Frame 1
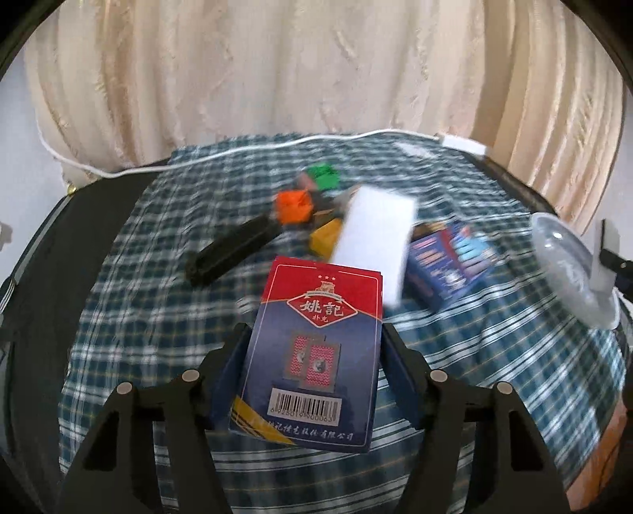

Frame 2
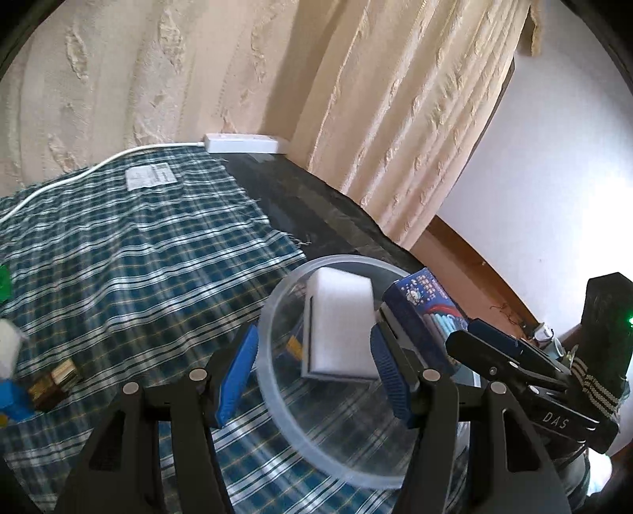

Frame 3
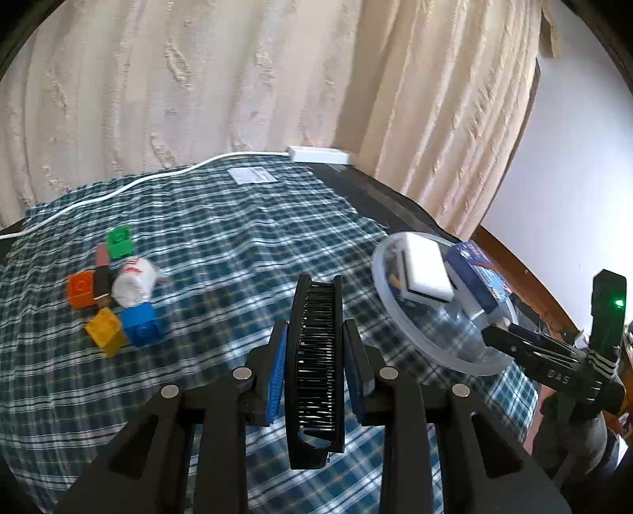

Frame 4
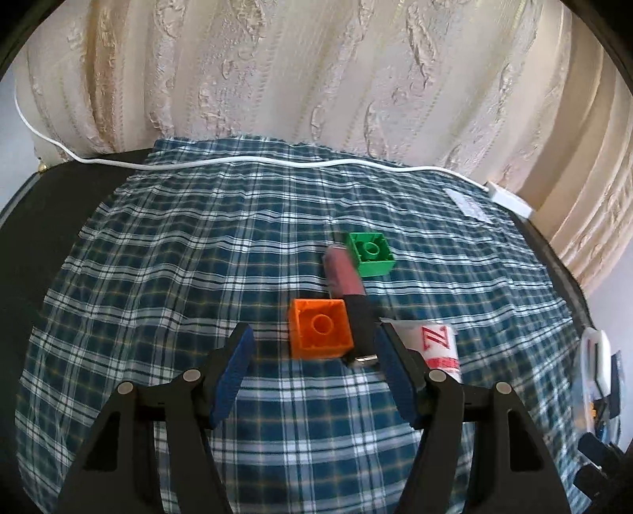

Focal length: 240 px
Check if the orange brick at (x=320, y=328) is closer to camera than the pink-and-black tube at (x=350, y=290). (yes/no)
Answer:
Yes.
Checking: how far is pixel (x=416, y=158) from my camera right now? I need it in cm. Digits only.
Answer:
37.7
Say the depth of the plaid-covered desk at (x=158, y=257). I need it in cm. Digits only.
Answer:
16.5
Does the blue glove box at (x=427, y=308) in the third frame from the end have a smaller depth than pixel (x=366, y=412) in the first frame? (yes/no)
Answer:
No.
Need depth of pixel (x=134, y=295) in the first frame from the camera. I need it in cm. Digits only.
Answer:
18.4
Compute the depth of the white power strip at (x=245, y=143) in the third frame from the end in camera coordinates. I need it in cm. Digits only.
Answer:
43.7
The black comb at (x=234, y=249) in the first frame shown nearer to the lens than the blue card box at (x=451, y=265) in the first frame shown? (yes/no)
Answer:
No.
